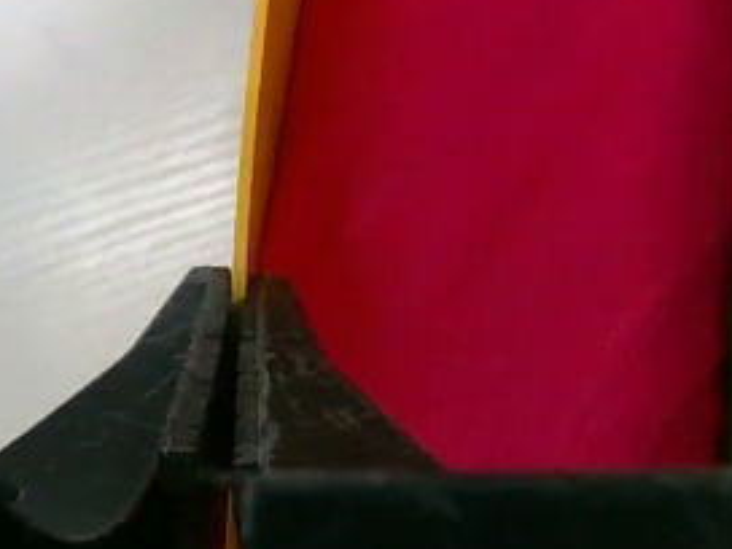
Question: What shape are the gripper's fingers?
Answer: Tapered, narrowing toward the tips

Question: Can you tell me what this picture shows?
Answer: A close-up of a dark gripper with its two fingers closed around a thin yellow edge, with a large red surface on the right and a pale, shiny surface on the left.

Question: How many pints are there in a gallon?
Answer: Eight pints

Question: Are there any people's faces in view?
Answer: No, none are visible.

Question: Depth order question: does the spot @ (518, 184) come after pixel (63, 227) going away from the camera? Reply YES or NO.
Answer: NO.

